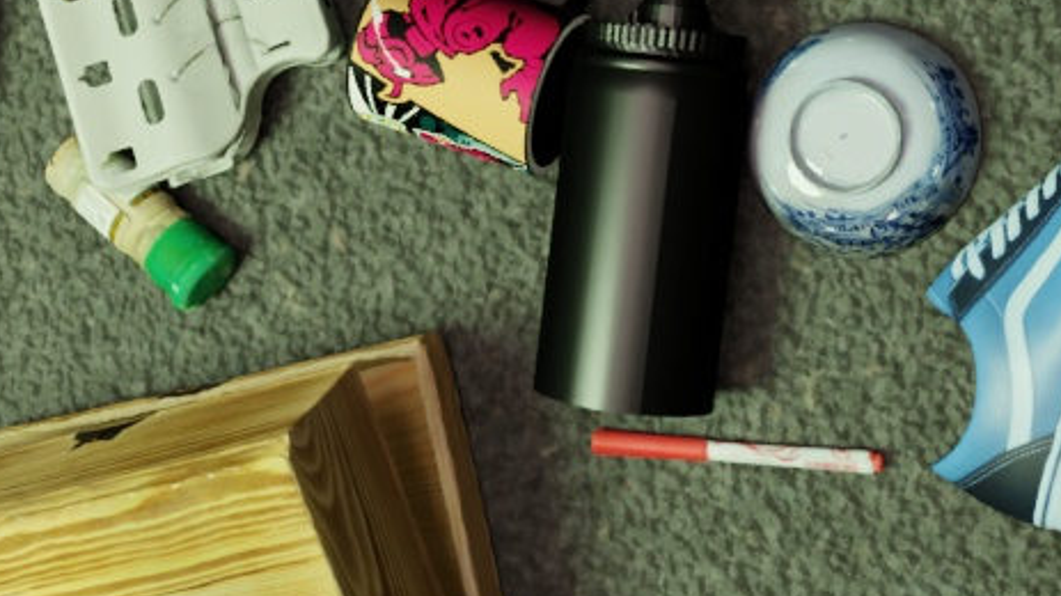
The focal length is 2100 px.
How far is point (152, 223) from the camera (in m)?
1.093
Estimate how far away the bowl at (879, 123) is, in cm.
97.9
